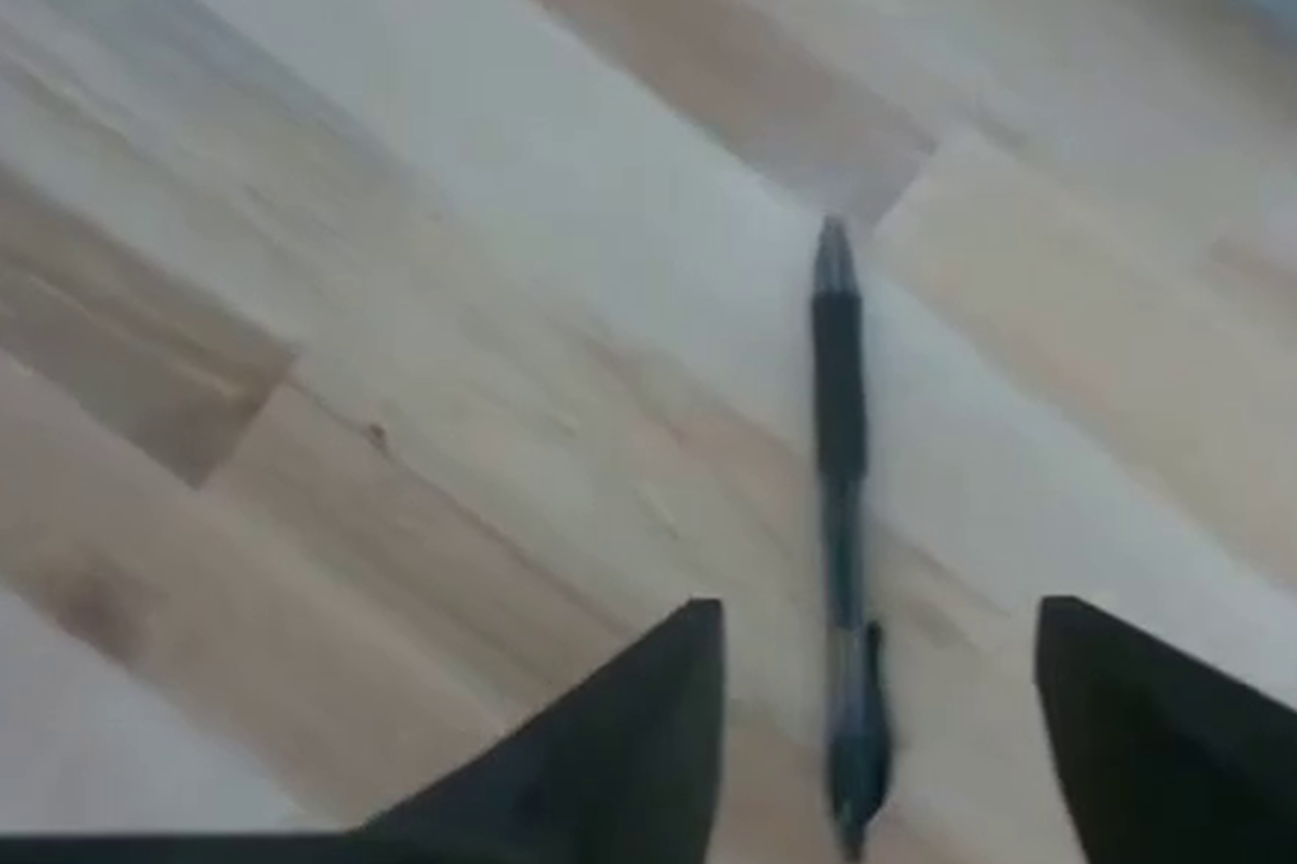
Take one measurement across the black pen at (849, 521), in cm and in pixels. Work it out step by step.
Actual span ≈ 14.5 cm
Opposite edges: (838, 219), (862, 855)
Span in the image = √((862 − 838)² + (855 − 219)²) = 636 px
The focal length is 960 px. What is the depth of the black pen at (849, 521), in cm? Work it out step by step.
Distance = focal length × actual span ÷ span in the image = 960 × 14.5 ÷ 636 = 21.9 cm
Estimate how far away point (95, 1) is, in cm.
20.5
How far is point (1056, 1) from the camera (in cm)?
20.9
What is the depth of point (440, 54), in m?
0.207
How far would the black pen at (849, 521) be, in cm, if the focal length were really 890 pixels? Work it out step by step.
Distance = focal length × actual span ÷ span in the image = 890 × 14.5 ÷ 636 = 20.3 cm
